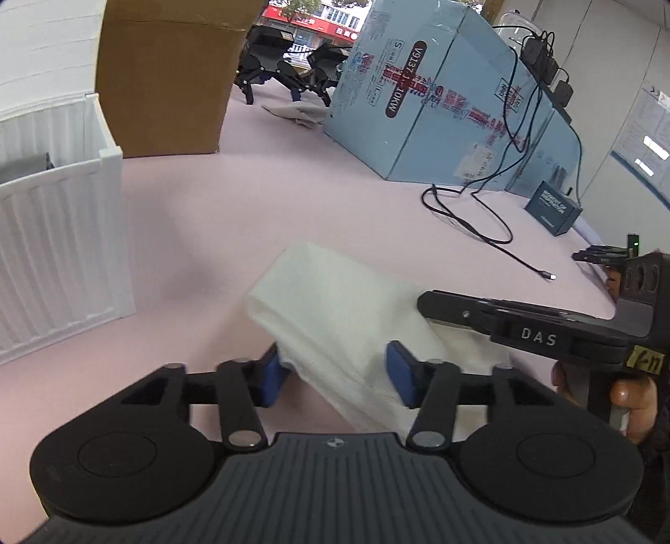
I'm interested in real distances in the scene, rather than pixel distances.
Euclidean distance pixel (414,121) to pixel (428,325):
290 mm
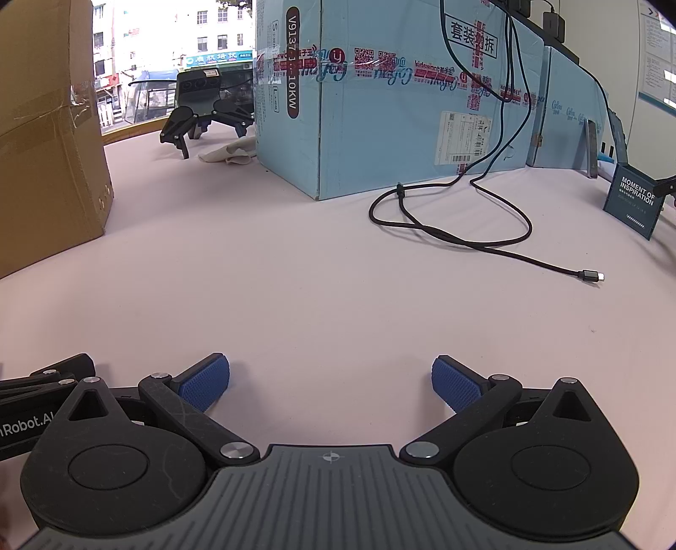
Euclidean distance pixel (413,358) to pixel (504,143):
465 mm
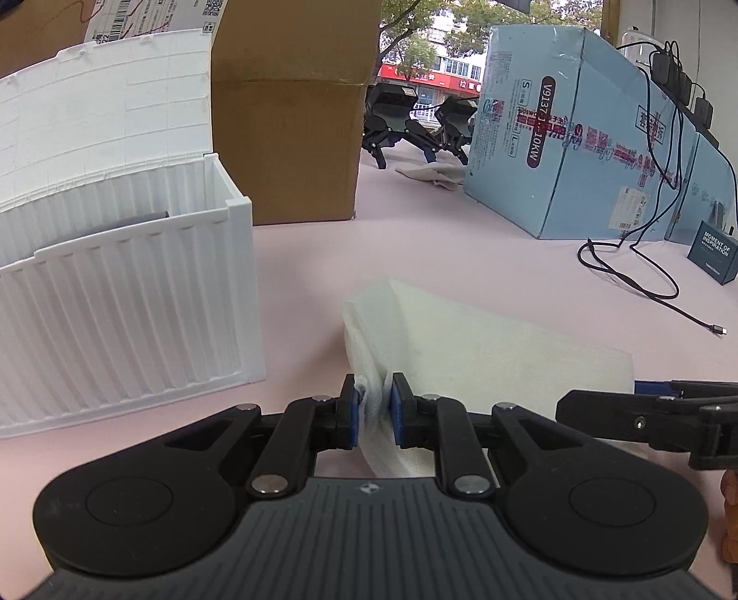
Euclidean distance pixel (250,22) to pixel (583,77):
352 mm
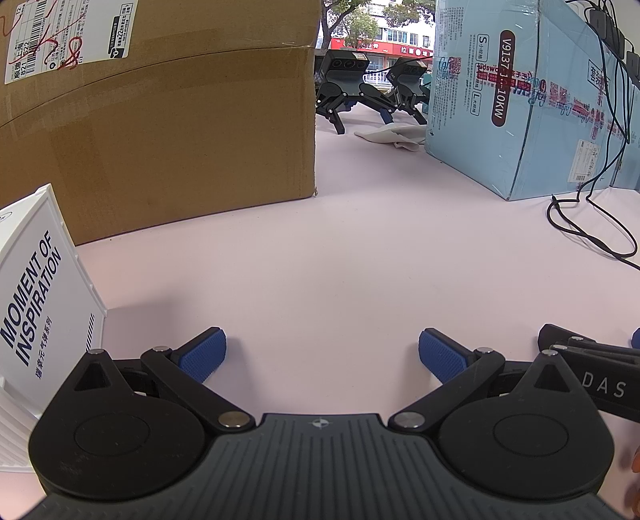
Euclidean distance pixel (231,358) to pixel (202,261):
91 mm
